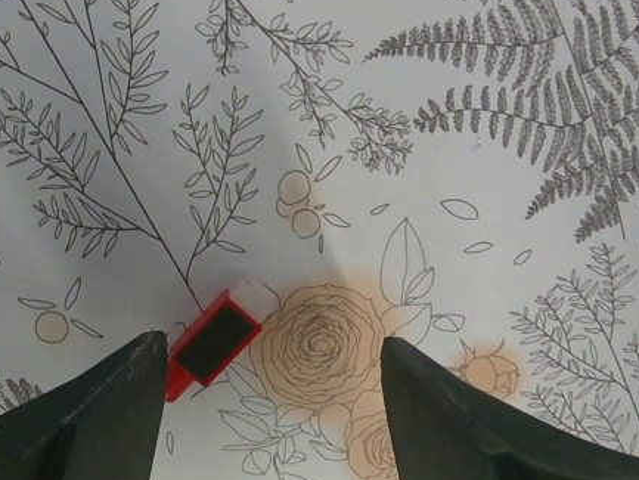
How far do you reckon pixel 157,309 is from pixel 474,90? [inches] 4.2 in
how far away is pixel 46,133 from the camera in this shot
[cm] 14.5 cm
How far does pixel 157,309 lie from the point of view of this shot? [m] 0.159 m
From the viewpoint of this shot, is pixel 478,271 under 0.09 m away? no
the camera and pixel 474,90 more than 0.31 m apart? no
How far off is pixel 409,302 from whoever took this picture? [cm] 17.5 cm
